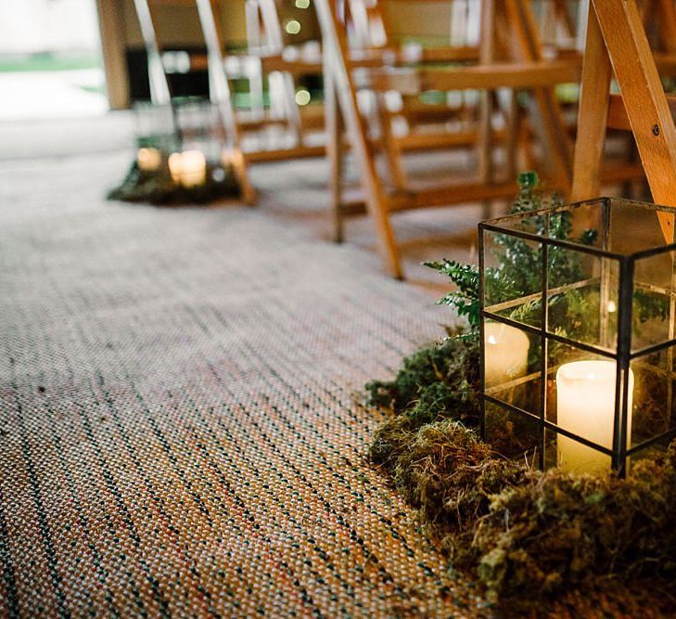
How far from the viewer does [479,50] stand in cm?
256

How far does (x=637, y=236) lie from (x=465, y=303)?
320 mm

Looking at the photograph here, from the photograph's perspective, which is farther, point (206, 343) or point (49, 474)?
point (206, 343)

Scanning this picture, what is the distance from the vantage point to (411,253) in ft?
7.51

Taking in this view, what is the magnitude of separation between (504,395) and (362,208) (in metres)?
1.37

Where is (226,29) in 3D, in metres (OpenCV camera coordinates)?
(-0.91, -2.28, 6.23)

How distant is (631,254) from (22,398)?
3.50 feet

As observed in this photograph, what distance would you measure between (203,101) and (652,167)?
242cm

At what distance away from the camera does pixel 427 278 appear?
2.02 metres

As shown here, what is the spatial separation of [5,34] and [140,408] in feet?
24.5

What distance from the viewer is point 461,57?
2703 millimetres

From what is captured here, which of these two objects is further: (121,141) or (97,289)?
(121,141)

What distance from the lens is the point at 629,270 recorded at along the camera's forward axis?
795mm

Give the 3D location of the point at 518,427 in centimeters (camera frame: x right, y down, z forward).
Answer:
(26, 17, 108)

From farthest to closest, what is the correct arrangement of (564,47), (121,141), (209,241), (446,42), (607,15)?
(446,42)
(121,141)
(564,47)
(209,241)
(607,15)

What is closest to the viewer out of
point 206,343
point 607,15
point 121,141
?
point 607,15

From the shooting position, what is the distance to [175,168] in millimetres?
3117

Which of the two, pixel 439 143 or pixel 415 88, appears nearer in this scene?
pixel 415 88

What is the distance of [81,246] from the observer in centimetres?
246

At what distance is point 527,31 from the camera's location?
2.44 m

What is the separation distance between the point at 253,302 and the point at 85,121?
496cm

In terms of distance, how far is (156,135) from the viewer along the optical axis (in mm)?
3223

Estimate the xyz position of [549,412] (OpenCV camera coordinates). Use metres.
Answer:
(0.29, 0.14, 1.03)
